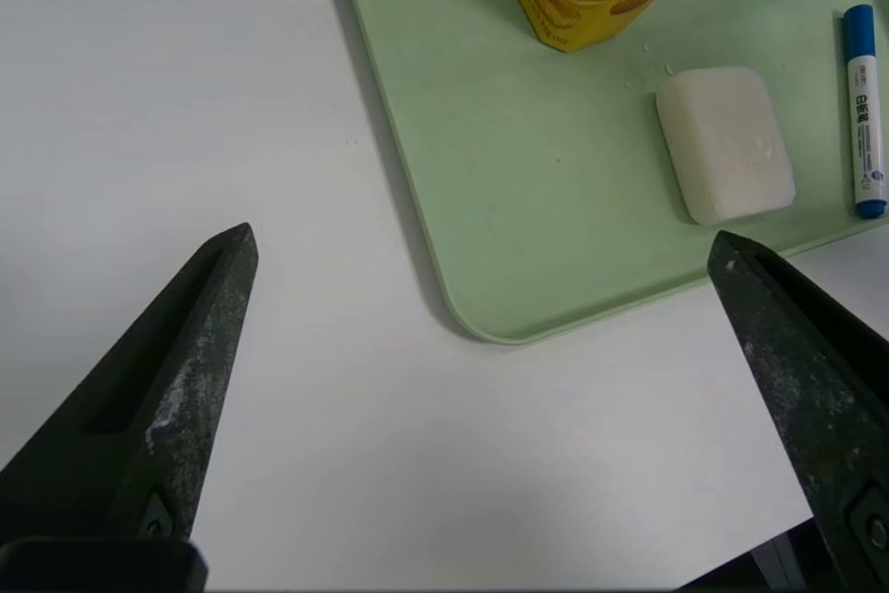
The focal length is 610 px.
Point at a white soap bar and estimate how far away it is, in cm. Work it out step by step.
Pixel: (722, 133)
Opposite edges: (704, 70), (746, 215)
Size in the image = √((746 - 704)² + (215 - 70)²) = 151 px
Real size ≈ 8.3 cm
Distance from the camera = focal length · real size / size in the image = 610 · 8.3 / 151 = 33.5 cm
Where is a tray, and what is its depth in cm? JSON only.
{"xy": [567, 240], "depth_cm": 32.1}
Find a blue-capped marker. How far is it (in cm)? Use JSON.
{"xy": [857, 19], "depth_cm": 39.8}
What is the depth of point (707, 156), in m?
0.325
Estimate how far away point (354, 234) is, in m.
0.291
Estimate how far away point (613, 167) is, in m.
0.337
